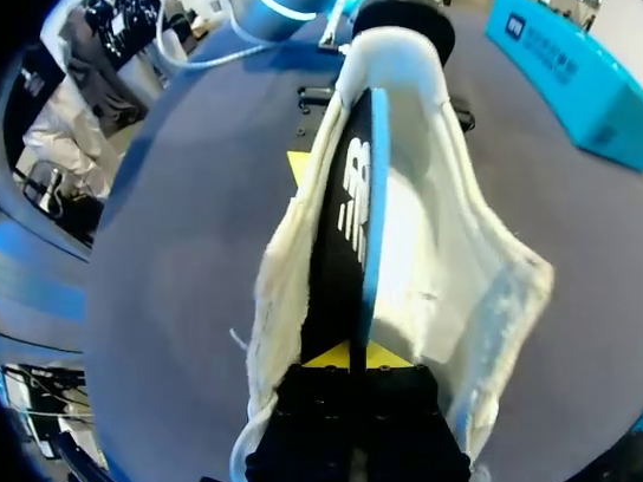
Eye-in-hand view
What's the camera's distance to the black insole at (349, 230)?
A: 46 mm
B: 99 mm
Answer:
B
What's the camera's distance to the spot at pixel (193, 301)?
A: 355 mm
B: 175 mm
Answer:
B
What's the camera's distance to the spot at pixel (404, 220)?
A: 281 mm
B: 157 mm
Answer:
B
